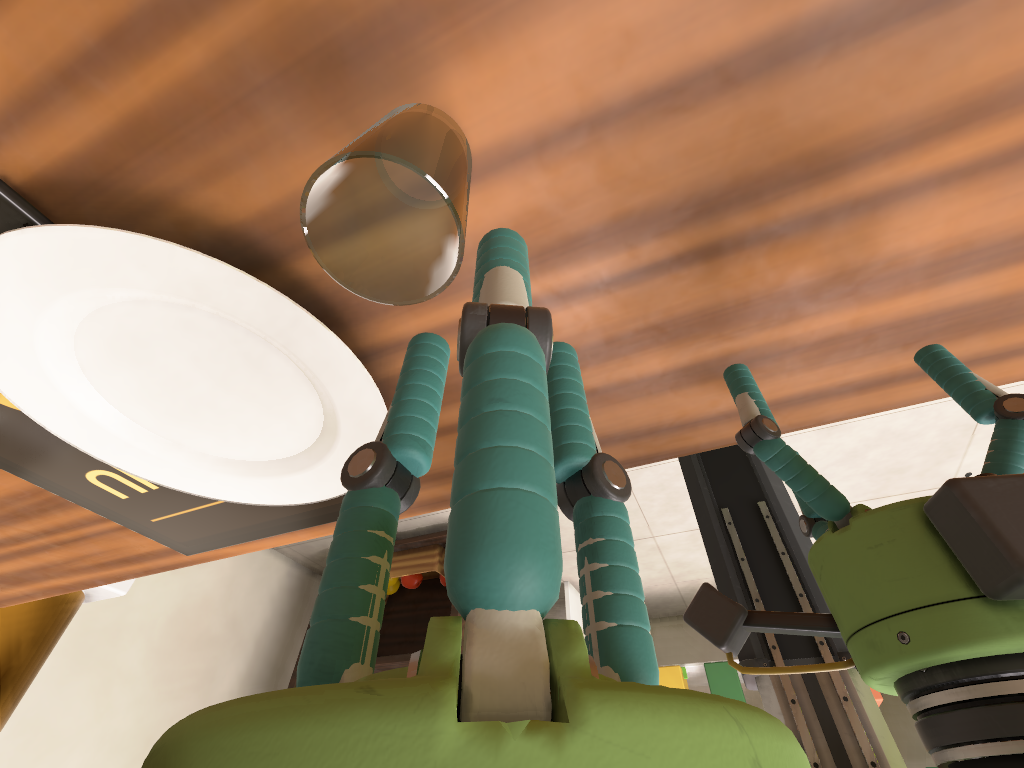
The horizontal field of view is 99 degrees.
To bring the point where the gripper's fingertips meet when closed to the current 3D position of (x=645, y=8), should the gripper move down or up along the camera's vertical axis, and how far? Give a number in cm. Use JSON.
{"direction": "up", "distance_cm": 14.7}

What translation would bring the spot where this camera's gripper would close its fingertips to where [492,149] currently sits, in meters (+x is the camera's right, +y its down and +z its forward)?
(-0.005, -0.108, 0.094)

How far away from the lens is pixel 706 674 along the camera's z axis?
7.043ft

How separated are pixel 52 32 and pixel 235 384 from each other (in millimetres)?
205

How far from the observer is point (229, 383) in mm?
327

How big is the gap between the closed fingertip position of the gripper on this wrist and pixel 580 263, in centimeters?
15.8

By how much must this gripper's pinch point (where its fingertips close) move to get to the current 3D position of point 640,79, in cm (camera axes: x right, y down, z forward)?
(6.4, -12.9, 7.2)

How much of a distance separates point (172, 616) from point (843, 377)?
2.459 m

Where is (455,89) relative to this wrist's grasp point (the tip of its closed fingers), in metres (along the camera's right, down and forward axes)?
(-0.022, -0.127, 0.076)

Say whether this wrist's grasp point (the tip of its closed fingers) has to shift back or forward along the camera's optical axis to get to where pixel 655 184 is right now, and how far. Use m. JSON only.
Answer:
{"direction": "forward", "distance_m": 0.104}

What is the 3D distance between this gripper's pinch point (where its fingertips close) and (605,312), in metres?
0.179

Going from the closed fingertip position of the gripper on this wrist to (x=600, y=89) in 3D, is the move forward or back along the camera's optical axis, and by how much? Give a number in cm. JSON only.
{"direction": "forward", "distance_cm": 7.5}

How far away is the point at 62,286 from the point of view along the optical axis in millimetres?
259

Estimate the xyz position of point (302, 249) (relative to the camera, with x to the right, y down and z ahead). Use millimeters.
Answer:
(-127, -81, 266)

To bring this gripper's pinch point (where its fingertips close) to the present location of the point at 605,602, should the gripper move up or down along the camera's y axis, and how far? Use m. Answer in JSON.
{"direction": "down", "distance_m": 0.056}

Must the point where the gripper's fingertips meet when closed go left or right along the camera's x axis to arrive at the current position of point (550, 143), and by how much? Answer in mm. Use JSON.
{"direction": "right", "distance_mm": 24}

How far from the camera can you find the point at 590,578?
0.096 metres

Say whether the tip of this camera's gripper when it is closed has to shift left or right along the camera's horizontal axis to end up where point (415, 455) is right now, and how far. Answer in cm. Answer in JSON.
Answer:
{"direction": "left", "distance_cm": 1.9}

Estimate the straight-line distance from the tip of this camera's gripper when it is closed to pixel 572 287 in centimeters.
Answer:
16.4

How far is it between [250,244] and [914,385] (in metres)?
0.475
